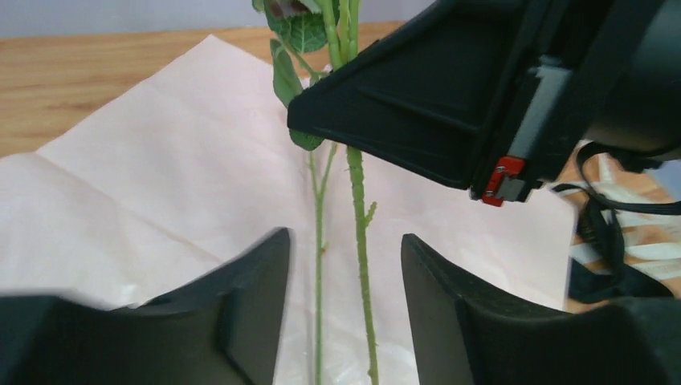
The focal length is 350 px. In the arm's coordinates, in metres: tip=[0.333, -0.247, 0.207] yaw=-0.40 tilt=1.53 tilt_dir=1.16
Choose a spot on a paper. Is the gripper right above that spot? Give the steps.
Paper: at (145, 196)
Going straight down, the gripper lands at: (302, 348)
Offset right in the image: about -0.171 m
Offset up in the image: about 0.129 m
Image right, in the arm's axes = (cos(yaw), sin(yaw)) = (cos(-0.40), sin(-0.40)) = (0.921, -0.389)
Image up, in the arm's axes = (-sin(yaw), cos(yaw)) = (0.389, 0.921)
Move = offset right * image right + offset up * image up = -0.171 * (0.921, -0.389) + 0.129 * (0.389, 0.921) = (-0.107, 0.185) m
New position = tip + move = (0.333, -0.247) + (-0.107, 0.185) = (0.226, -0.062) m
Length of the move = sqrt((-0.107)^2 + 0.185^2) = 0.214 m
Lined up (within 0.02 m)? 0.214 >= 0.02, so no
